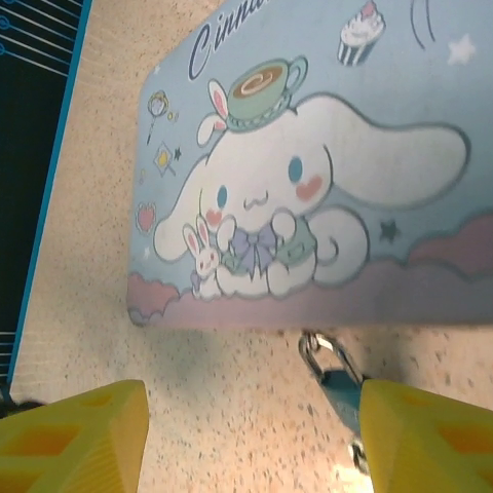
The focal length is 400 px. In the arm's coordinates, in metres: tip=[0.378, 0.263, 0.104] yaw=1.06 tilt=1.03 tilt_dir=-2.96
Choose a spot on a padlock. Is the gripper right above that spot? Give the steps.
Padlock: at (342, 382)
Spot straight below the gripper: (429, 381)
Offset right in the picture ≈ -0.022 m
Offset up in the picture ≈ 0.000 m
Picture right, in the arm's axes = (cos(yaw), sin(yaw)) = (cos(1.06), sin(1.06)) = (0.489, 0.872)
Picture up, in the arm's axes = (-sin(yaw), cos(yaw)) = (-0.872, 0.489)
Move = offset right * picture right + offset up * picture up = -0.022 * (0.489, 0.872) + 0.000 * (-0.872, 0.489) = (-0.011, -0.019) m
Goal = tip + move = (0.378, 0.263) + (-0.011, -0.019) = (0.367, 0.244) m
Distance to move = sqrt((-0.011)^2 + (-0.019)^2) = 0.022 m
Lined up (within 0.02 m)? 0.022 >= 0.02, so no
